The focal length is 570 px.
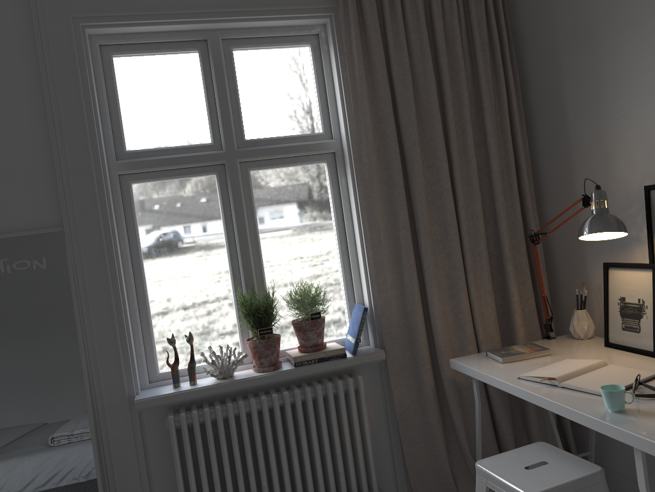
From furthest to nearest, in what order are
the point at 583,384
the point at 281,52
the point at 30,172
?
the point at 281,52, the point at 30,172, the point at 583,384

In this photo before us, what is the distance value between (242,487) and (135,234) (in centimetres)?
116

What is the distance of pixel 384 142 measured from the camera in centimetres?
254

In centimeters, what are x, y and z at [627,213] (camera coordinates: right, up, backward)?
(118, 12, -223)

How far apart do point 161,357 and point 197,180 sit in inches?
31.6

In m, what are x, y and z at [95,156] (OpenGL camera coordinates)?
(-0.95, 0.36, -2.32)

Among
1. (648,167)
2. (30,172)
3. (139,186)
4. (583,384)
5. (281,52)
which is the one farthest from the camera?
(281,52)

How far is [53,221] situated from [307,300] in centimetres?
110

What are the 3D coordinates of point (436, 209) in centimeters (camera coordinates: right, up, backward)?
(50, 16, -259)

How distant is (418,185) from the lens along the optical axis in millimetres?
2516

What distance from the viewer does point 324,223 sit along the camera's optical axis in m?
2.70

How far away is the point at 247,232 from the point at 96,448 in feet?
3.51

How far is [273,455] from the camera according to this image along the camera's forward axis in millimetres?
2372

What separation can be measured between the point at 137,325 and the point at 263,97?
117 centimetres

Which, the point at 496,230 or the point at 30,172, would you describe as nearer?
the point at 30,172

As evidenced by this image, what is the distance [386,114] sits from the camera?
8.25ft

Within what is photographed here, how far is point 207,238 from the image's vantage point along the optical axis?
101 inches

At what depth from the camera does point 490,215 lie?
2.70m

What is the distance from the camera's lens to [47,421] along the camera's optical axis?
221 centimetres

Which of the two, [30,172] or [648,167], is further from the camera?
[30,172]

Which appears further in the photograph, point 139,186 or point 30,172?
point 139,186

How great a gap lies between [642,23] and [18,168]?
243cm

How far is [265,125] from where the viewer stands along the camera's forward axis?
104 inches
